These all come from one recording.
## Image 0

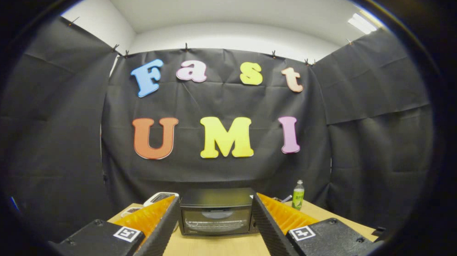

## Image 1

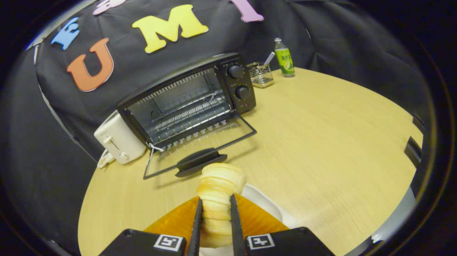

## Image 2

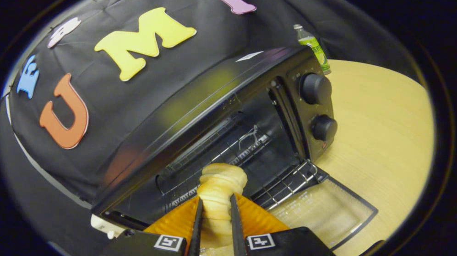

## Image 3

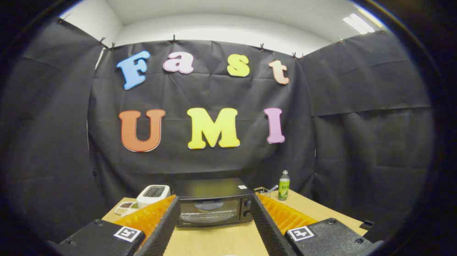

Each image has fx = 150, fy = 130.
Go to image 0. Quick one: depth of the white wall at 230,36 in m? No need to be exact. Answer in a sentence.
Along the camera's viewing axis, the white wall at 230,36 is 1.24 metres out.
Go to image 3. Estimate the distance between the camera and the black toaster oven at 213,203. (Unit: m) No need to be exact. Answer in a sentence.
Judging by eye, the black toaster oven at 213,203 is 0.49 metres from the camera.
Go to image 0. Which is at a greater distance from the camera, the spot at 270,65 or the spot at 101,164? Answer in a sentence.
Of the spot at 270,65 and the spot at 101,164, the camera is farther from the spot at 270,65.
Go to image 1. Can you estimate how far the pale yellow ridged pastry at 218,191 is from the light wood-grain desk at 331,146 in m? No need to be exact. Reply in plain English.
Straight-line distance, the light wood-grain desk at 331,146 to the pale yellow ridged pastry at 218,191: 0.23 metres.
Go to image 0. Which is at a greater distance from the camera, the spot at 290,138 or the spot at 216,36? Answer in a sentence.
Out of the spot at 290,138 and the spot at 216,36, the one further from the camera is the spot at 216,36.
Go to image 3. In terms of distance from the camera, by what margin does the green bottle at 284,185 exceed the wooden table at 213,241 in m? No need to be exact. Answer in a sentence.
The difference in camera distance, the green bottle at 284,185 minus the wooden table at 213,241, is 0.35 metres.
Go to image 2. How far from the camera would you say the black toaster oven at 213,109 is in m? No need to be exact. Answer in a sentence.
Seen from the camera, the black toaster oven at 213,109 lies at a depth of 0.10 metres.
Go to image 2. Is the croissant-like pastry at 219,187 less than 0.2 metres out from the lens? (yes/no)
yes
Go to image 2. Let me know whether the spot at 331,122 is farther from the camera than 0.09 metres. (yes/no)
yes
